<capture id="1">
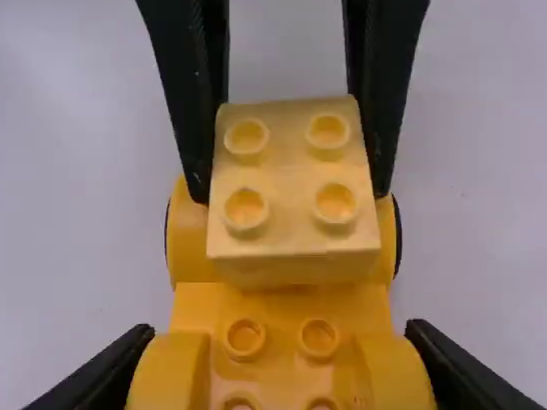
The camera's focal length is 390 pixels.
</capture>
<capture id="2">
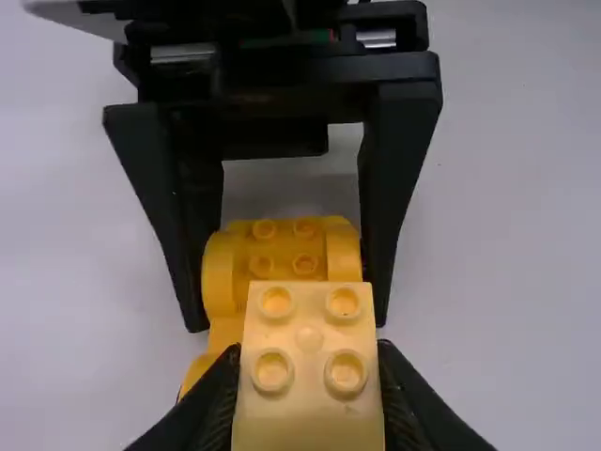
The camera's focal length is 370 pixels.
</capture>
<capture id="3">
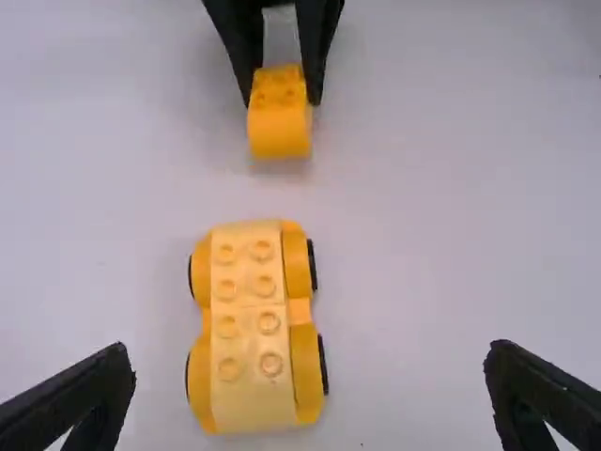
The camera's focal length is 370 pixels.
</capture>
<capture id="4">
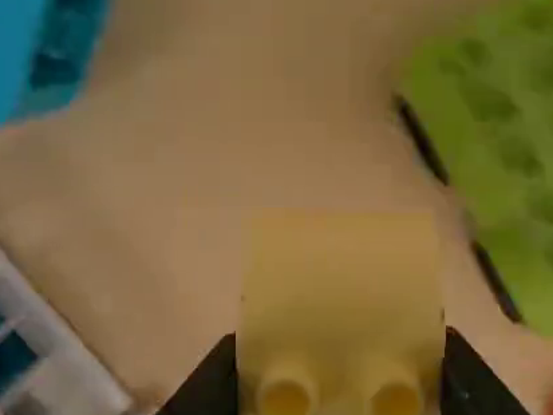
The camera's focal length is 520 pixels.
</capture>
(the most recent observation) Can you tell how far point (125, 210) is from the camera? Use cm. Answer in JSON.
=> {"result_cm": 17.3}
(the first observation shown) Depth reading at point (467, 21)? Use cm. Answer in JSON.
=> {"result_cm": 20.7}
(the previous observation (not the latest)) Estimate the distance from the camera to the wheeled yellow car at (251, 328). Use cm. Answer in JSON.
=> {"result_cm": 15.0}
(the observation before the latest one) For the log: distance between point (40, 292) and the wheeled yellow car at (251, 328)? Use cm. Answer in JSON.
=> {"result_cm": 13.6}
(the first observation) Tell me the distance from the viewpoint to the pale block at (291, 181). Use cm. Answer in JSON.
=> {"result_cm": 8.4}
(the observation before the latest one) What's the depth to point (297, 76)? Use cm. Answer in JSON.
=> {"result_cm": 20.3}
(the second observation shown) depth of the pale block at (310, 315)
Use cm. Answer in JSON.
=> {"result_cm": 9.1}
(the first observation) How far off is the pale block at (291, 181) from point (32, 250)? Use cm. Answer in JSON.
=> {"result_cm": 9.6}
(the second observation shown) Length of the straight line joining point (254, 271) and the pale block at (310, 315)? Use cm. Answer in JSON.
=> {"result_cm": 5.0}
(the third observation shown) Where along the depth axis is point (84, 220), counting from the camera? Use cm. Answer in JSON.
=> {"result_cm": 21.9}
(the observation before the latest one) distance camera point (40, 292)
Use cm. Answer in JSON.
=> {"result_cm": 20.1}
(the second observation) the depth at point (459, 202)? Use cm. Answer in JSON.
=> {"result_cm": 17.5}
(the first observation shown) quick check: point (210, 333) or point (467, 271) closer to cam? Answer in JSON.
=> {"result": "point (210, 333)"}
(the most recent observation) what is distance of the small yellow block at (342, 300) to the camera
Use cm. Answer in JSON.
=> {"result_cm": 8.2}
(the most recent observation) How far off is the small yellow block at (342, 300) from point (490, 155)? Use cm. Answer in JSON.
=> {"result_cm": 6.9}
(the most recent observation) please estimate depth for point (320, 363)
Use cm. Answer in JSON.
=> {"result_cm": 8.1}
